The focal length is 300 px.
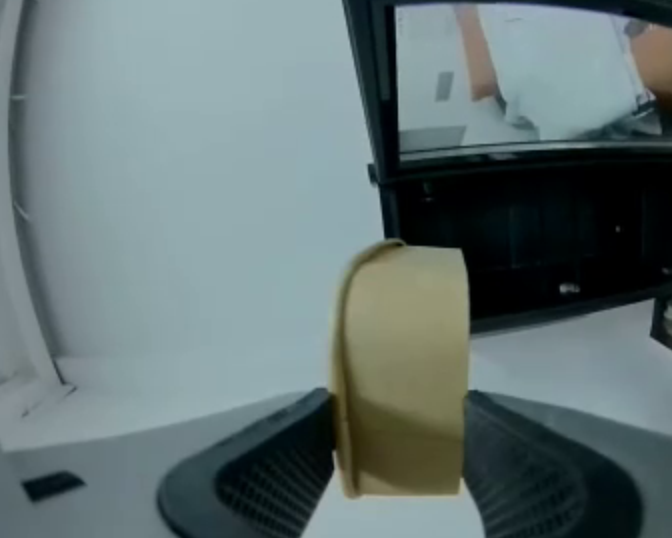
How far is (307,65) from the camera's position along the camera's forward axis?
33.04 inches

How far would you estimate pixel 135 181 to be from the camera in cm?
102.1

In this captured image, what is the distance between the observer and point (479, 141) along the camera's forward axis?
0.448m

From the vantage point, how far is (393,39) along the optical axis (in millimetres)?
232

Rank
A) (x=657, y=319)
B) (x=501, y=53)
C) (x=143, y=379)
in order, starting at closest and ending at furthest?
1. (x=501, y=53)
2. (x=657, y=319)
3. (x=143, y=379)

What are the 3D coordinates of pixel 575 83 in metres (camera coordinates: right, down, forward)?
(0.439, -0.355, 0.397)

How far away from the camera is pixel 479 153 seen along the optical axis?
1.508 ft

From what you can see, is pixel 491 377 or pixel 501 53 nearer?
pixel 501 53

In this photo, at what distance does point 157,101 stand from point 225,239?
0.558m

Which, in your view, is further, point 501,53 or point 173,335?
point 173,335

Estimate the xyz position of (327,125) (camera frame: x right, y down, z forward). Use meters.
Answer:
(-0.038, -0.440, 0.877)

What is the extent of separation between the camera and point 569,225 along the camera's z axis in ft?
2.463

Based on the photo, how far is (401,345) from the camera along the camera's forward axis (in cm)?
9.9

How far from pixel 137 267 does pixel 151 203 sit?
25.6 centimetres

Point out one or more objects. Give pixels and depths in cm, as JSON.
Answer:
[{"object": "door", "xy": [593, 83], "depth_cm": 37.0}, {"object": "container", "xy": [405, 373], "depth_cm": 9.8}]

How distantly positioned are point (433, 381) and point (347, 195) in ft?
2.844

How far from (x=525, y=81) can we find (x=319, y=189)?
2.111 ft

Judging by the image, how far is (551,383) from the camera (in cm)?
78.5
